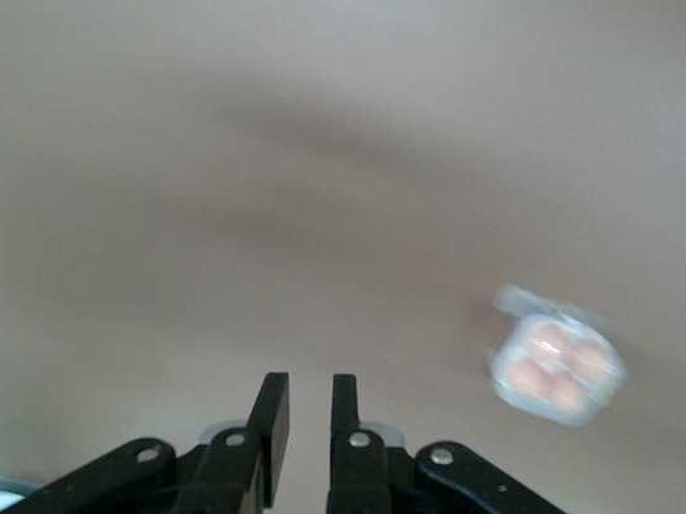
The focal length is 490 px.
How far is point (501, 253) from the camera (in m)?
0.518
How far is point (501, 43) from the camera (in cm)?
43.9
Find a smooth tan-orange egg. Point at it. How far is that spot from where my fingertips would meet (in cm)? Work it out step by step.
Where the fingertips would meet: at (309, 402), depth ≈ 16.4 cm
Smooth tan-orange egg: at (566, 389), depth ≈ 52.5 cm
Ahead = object depth − fingertip depth = 52.5 − 16.4 = 36.1 cm
Right of the fingertips ≈ 25.6 cm
Down from the fingertips ≈ 12.4 cm
Straight-line distance = √(ahead² + right² + down²) = √(36.1² + 25.6² + 12.4²) = 46.0 cm
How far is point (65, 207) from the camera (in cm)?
49.4
